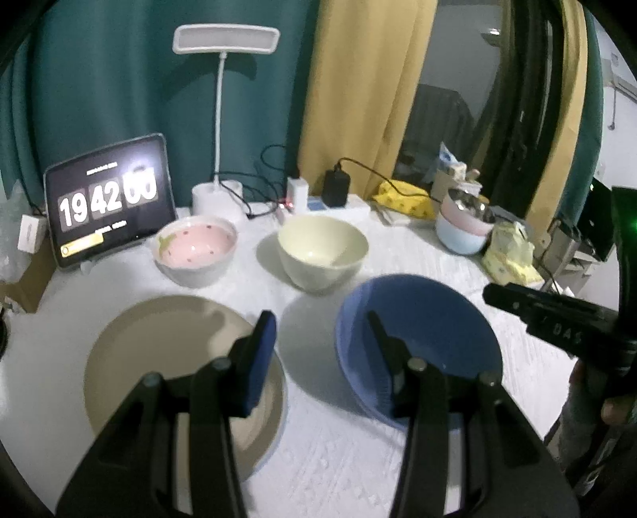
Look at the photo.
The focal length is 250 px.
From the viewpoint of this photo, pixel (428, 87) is 77.2 cm away.
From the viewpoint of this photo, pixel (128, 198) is 30.9 cm away.
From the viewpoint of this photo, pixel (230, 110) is 34.4 cm away.
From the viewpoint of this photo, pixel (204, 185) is 39.1 cm away.
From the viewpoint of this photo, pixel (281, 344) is 25.8 cm away.
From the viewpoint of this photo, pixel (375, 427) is 18.9 cm away.
